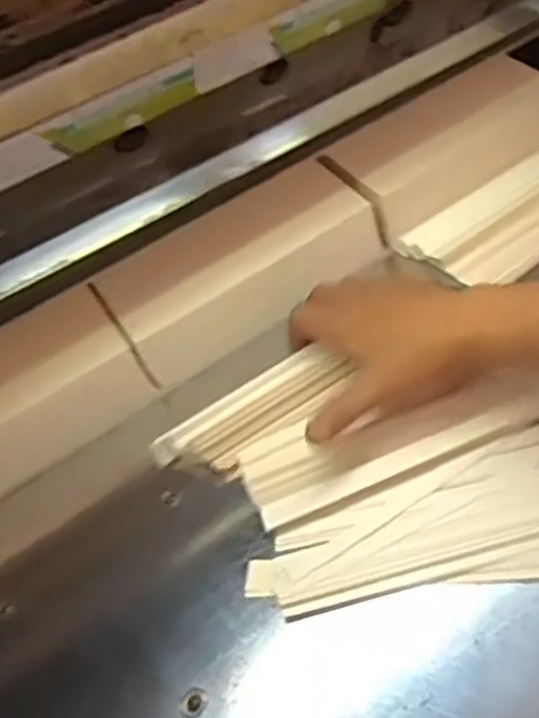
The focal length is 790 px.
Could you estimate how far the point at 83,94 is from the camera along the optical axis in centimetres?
41.8

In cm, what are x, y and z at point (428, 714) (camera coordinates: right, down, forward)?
(8.8, 19.1, 43.7)

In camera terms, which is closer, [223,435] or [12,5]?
[12,5]

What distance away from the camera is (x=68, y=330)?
62.6 centimetres

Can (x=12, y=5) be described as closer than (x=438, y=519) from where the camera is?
Yes

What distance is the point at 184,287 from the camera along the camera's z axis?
642 mm

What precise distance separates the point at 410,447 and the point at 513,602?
120 mm

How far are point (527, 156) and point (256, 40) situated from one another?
13.32 inches

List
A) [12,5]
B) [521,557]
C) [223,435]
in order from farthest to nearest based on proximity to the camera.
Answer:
[223,435] > [521,557] > [12,5]

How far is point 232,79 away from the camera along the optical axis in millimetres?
469

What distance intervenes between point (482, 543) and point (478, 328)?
133 mm

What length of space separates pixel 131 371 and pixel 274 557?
7.46 inches

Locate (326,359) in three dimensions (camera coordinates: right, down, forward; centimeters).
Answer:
(4.5, 0.0, 59.5)

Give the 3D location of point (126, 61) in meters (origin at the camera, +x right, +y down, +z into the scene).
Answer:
(-0.072, -0.156, 0.417)

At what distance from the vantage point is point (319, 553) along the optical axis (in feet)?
1.697

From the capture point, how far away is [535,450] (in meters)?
0.513

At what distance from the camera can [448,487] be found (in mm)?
517

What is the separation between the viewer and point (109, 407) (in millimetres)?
633

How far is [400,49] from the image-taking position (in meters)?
0.543

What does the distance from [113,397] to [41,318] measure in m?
0.079

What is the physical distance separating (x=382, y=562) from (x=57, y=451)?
26.2cm

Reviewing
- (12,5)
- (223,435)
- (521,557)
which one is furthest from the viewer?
(223,435)
